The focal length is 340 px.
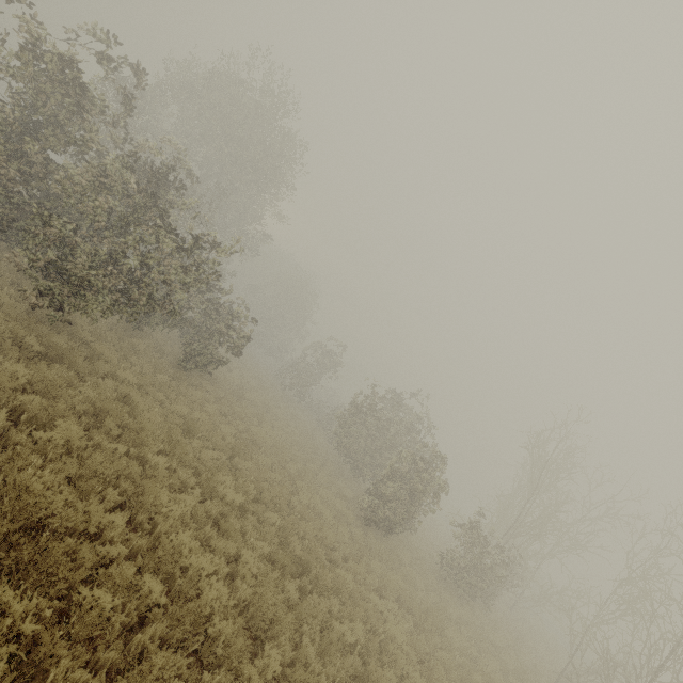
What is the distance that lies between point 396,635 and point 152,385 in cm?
1058

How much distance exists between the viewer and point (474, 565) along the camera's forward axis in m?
16.5

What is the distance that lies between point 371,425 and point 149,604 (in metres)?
16.9

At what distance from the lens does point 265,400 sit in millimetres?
22625

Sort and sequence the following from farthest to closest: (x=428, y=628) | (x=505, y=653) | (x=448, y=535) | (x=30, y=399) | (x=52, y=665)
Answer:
(x=448, y=535), (x=505, y=653), (x=428, y=628), (x=30, y=399), (x=52, y=665)

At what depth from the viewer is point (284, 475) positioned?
44.0 ft

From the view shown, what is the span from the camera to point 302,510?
442 inches

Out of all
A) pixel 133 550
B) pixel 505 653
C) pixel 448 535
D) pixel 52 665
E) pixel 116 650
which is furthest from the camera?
pixel 448 535

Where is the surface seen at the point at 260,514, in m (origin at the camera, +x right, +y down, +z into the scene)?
(-2.27, 4.90, 9.64)

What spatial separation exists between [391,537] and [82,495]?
47.5 ft

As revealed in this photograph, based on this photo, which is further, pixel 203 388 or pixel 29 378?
pixel 203 388

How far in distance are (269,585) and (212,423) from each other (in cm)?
715

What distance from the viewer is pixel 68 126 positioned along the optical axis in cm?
1023

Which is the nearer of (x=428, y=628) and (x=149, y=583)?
(x=149, y=583)

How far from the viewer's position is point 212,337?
15.7 m

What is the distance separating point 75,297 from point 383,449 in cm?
1758

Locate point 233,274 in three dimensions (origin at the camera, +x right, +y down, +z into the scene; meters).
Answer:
(-9.25, -5.69, 29.16)

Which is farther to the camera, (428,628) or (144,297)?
(428,628)

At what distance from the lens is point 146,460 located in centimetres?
788

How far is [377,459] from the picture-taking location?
70.0 feet

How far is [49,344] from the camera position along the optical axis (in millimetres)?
8875

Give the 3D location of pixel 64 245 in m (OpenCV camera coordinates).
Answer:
(-7.77, -2.68, 9.59)

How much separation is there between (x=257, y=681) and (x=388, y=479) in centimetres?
1166
